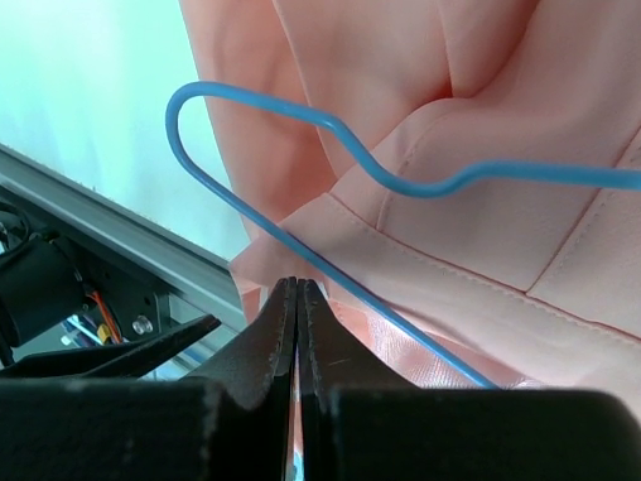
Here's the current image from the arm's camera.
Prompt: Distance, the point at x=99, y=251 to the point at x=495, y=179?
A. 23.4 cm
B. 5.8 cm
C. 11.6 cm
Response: A

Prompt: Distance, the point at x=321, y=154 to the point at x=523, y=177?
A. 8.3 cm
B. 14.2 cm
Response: A

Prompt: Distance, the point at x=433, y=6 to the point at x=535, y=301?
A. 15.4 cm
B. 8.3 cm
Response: B

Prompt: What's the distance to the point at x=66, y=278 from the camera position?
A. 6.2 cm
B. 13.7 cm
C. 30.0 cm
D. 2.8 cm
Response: C

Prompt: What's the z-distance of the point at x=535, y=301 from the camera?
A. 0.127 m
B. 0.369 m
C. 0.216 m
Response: A

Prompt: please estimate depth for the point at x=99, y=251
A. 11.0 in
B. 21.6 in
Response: A

